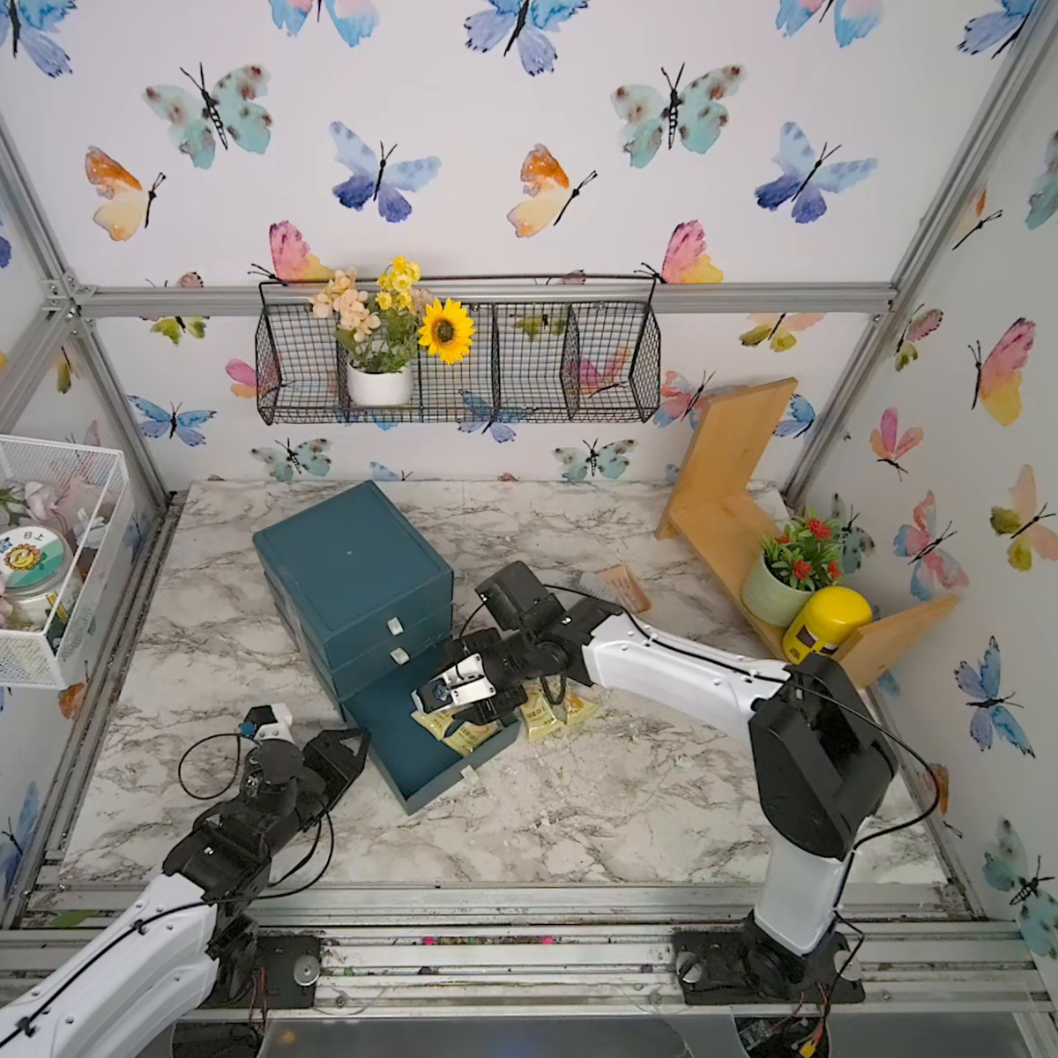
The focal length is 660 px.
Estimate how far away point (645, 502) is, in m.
1.21
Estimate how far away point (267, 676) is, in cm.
100.3
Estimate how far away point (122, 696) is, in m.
0.98
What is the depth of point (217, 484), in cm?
125.1
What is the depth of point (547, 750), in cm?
92.3
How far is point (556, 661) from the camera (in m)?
0.65
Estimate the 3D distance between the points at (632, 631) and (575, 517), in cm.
59.6
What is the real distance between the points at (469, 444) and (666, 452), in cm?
34.9
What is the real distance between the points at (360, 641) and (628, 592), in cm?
50.9
